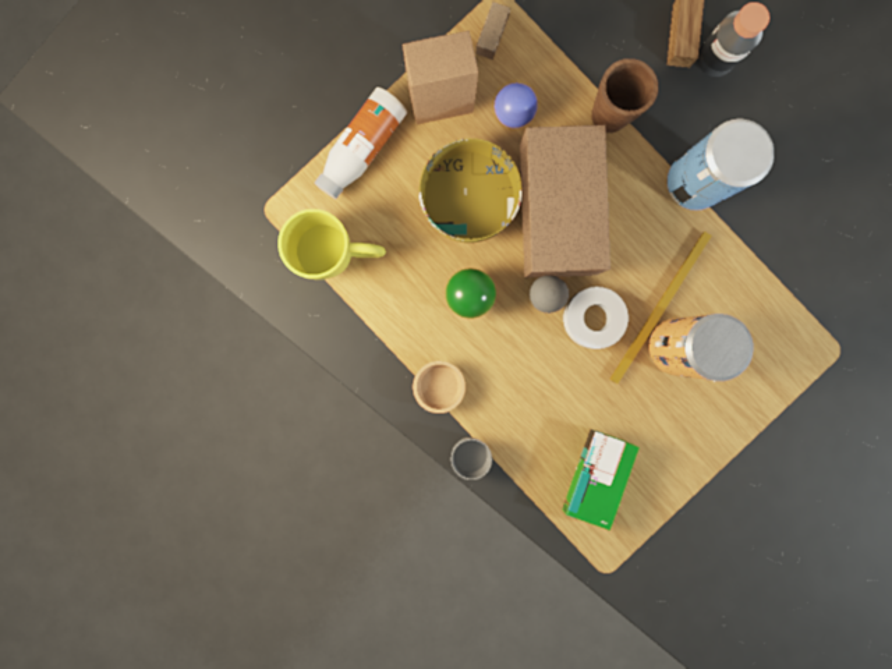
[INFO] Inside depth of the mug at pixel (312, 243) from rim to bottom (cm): 6
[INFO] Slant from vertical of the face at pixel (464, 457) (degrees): 89
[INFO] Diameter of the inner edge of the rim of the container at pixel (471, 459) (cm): 4
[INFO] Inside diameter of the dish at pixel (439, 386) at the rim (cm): 5
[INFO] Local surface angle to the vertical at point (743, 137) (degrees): 90
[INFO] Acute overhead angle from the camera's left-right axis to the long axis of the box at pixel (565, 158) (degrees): 88
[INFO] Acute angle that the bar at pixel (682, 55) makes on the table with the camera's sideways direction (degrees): 84
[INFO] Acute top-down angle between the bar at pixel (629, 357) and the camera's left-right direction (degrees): 57
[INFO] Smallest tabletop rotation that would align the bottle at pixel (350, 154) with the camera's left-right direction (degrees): 54
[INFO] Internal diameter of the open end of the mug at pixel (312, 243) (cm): 7
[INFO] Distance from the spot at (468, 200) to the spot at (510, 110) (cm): 11
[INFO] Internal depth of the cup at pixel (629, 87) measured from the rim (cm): 8
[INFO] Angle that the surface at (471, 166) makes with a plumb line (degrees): 90
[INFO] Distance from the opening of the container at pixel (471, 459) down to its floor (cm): 3
